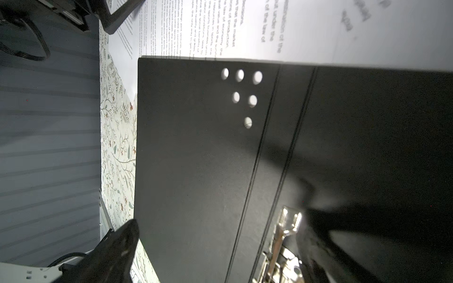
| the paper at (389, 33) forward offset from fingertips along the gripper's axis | 1.5 centimetres |
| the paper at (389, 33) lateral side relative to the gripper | right |
